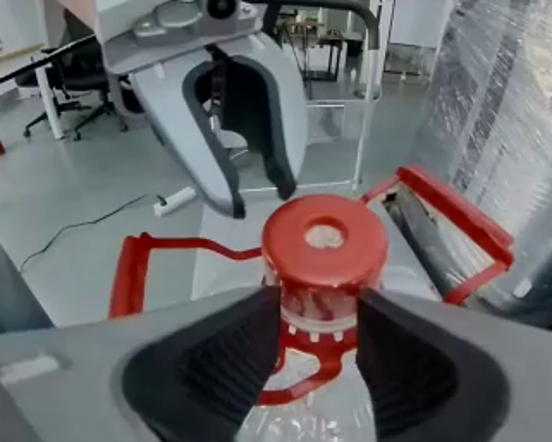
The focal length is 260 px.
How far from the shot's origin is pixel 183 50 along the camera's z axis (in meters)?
0.13

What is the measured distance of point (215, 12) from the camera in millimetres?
127

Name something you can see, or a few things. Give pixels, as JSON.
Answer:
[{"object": "red cap", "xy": [325, 238]}]

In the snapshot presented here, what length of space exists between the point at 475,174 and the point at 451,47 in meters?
0.34

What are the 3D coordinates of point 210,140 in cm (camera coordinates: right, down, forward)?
(-3.4, -4.0, 12.8)

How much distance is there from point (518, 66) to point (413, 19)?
320.3cm

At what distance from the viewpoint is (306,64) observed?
2.53 meters

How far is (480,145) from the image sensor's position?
44.7cm

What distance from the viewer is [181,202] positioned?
1.07 meters

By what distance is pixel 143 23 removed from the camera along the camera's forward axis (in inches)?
4.68

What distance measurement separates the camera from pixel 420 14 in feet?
7.41

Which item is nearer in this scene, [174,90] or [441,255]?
[174,90]

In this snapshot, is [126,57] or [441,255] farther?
[441,255]

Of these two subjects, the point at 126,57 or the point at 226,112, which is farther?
the point at 226,112

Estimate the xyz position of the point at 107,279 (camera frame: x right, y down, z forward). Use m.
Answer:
(-0.548, 0.208, 0.819)

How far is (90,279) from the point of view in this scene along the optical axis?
2.673 feet

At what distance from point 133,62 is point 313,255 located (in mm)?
143
